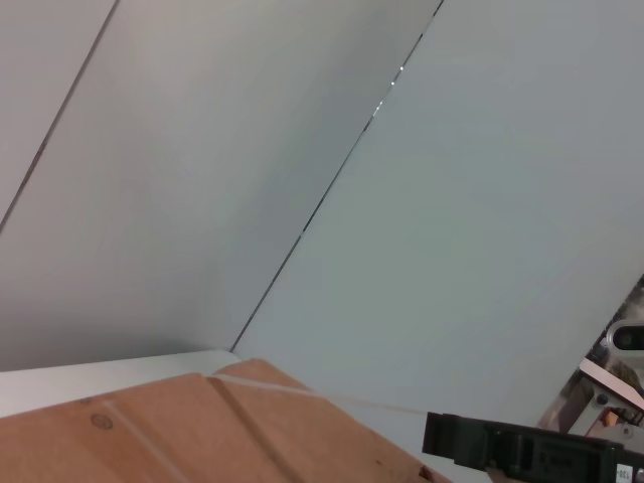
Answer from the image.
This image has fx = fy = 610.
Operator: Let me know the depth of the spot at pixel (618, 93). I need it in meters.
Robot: roughly 0.685 meters
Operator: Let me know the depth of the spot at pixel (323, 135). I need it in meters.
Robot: roughly 0.768 meters
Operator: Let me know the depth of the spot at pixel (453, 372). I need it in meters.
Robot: roughly 0.748 meters
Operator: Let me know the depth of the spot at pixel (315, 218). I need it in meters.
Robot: roughly 0.826 meters
